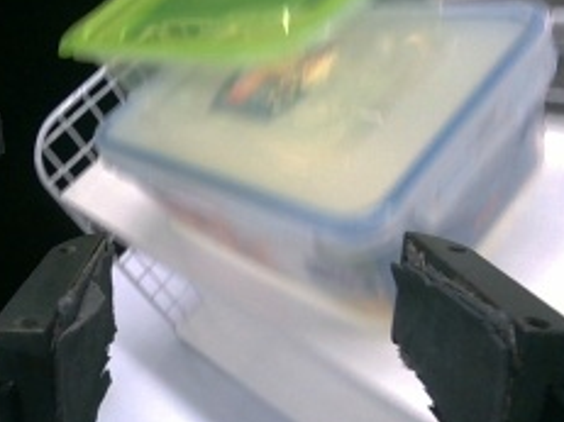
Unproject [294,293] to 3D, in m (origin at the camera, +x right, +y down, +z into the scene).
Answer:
(0.005, 0.038, 0.245)

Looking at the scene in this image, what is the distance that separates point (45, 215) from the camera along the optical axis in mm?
1179

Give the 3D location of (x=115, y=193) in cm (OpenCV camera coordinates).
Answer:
(-12.1, -1.2, 37.4)

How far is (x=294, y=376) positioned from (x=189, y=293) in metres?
0.163

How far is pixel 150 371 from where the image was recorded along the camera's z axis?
50.6 cm

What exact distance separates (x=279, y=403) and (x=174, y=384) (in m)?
0.119

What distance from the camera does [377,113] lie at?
0.202 meters

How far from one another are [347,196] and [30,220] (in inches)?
45.20

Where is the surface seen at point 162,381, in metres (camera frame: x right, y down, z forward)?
(-0.116, 0.165, 0.493)

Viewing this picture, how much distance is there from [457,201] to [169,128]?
5.40 inches

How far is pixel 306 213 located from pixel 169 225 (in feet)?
0.524

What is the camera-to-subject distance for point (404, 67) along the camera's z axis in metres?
0.215

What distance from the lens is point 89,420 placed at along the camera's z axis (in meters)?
0.078

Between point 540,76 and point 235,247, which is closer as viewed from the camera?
point 540,76

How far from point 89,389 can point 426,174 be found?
5.03 inches

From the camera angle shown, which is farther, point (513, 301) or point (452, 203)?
point (452, 203)

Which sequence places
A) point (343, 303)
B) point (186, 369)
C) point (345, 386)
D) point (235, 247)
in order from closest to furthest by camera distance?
point (343, 303), point (235, 247), point (345, 386), point (186, 369)

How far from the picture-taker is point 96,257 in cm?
8.7

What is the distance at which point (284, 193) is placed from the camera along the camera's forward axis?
0.193 meters

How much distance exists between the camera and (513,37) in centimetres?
20.4

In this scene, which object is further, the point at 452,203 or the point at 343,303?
the point at 343,303

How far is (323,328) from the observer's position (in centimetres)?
22.8

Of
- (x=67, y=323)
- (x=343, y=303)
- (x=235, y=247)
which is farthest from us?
(x=235, y=247)
